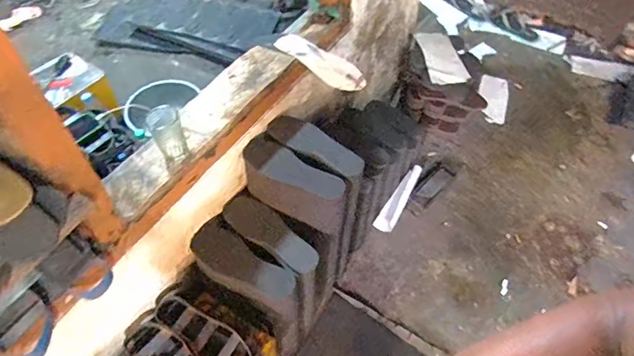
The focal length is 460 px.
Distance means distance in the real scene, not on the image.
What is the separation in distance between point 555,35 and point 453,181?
92.8 cm

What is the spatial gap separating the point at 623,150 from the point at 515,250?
0.622m

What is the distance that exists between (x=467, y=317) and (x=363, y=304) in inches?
12.46

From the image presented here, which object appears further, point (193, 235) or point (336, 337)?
point (336, 337)

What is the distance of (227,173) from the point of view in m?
1.110

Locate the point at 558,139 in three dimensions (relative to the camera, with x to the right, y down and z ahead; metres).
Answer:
(0.939, -0.151, 1.798)

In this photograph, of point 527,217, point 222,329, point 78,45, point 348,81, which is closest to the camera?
point 222,329

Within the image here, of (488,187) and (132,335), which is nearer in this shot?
(132,335)

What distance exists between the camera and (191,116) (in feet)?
3.280

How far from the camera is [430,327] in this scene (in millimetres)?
1383

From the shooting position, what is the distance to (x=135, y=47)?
2041 millimetres

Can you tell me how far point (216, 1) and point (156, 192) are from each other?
4.925 feet

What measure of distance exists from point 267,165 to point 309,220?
0.173 m

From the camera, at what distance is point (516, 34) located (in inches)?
82.54

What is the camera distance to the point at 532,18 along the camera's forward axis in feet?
6.950

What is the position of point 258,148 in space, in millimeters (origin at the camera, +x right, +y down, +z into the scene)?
(-138, -70, 1080)

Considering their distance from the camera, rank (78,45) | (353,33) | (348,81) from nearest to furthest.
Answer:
(348,81) → (353,33) → (78,45)

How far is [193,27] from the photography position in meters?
2.071

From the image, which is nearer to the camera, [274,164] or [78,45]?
[274,164]

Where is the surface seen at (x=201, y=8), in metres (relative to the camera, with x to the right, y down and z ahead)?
(-0.527, -0.776, 2.113)

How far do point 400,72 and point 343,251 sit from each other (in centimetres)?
72.5

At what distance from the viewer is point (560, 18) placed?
2.080 meters

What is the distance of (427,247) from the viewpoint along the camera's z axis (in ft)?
5.172
